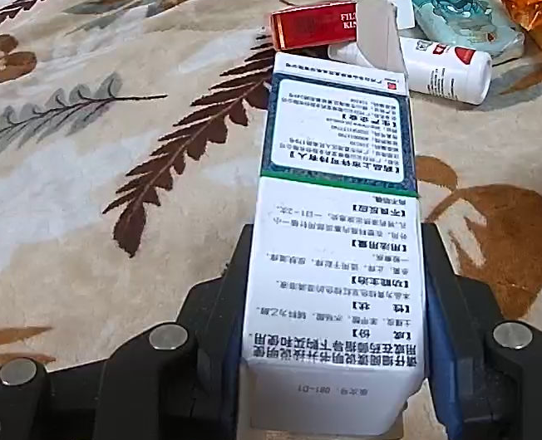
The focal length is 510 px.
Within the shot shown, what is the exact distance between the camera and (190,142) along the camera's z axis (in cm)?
27.3

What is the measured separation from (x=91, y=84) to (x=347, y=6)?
0.598 feet

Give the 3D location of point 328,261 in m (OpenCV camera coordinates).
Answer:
(0.011, 0.008, 0.096)

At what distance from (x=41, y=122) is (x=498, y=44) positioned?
0.296 m

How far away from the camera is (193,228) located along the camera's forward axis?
230mm

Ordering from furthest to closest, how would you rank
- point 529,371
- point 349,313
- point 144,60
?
point 144,60
point 349,313
point 529,371

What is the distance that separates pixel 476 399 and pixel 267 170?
5.9 cm

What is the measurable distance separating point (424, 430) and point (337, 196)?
0.319ft

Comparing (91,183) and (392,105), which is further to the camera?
(91,183)

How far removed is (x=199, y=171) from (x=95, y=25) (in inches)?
8.94

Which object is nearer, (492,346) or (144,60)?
(492,346)

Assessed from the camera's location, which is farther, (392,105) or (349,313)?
(392,105)

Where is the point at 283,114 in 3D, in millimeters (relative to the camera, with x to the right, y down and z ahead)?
(3, -23, 111)

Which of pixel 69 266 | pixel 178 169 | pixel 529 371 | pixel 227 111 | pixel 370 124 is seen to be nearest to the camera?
pixel 529 371

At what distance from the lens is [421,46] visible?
260 millimetres

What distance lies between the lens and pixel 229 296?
0.095 m

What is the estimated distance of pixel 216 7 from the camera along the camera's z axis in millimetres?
367

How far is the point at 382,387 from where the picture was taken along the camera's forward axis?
89 mm

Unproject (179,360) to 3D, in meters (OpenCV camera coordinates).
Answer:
(-0.015, 0.024, 0.081)

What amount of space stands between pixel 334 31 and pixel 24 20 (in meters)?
0.338

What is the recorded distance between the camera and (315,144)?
10.8cm

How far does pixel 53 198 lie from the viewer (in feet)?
0.846

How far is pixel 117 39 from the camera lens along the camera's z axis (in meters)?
0.368
